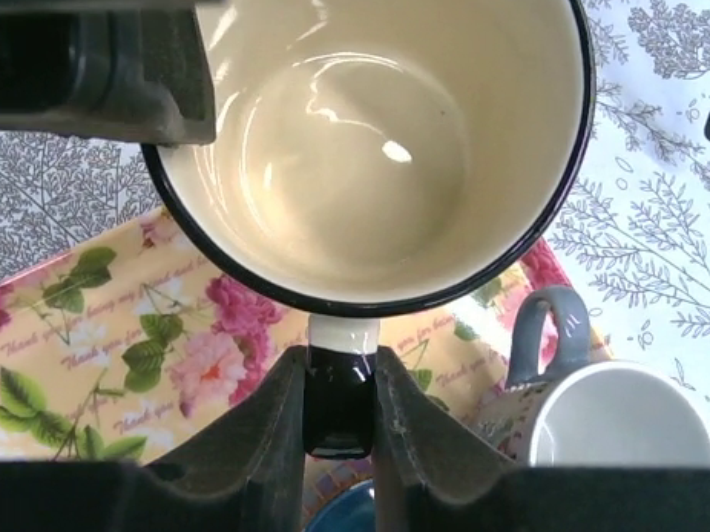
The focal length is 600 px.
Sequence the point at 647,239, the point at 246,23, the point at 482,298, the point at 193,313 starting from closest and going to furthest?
the point at 246,23
the point at 193,313
the point at 482,298
the point at 647,239

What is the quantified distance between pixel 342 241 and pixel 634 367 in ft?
0.371

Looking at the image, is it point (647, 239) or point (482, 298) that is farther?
point (647, 239)

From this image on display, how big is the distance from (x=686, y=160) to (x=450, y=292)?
0.920 feet

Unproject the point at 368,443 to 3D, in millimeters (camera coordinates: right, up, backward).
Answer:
(3, -37, -124)

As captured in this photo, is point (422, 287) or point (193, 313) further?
point (193, 313)

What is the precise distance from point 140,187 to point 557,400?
20.3 centimetres

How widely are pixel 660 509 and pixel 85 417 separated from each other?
0.258 meters

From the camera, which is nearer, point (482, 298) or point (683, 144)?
point (482, 298)

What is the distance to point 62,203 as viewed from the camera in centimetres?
27.3

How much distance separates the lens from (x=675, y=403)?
0.203 meters

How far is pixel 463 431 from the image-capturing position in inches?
3.61

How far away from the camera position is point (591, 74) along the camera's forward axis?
116mm

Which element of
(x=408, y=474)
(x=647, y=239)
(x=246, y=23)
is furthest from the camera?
(x=647, y=239)

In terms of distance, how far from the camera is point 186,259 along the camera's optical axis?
27.2 centimetres

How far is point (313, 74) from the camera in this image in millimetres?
153

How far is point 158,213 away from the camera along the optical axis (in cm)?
27.6

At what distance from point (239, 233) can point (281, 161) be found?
0.029 metres

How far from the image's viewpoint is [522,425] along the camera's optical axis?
198 millimetres

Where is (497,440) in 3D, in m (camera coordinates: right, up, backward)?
(0.051, -0.063, -0.216)

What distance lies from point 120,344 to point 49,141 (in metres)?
0.102

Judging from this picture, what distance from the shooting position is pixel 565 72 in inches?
4.77

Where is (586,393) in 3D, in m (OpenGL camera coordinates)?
(0.076, -0.042, -0.197)
